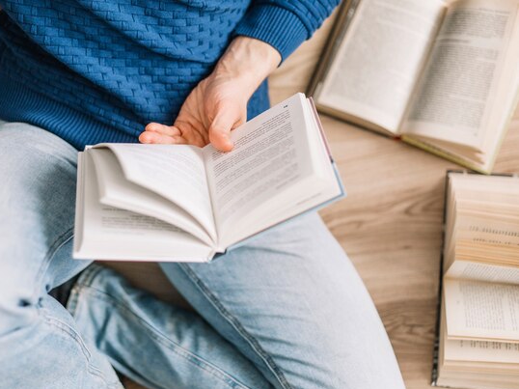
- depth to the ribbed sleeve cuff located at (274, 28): 38 in
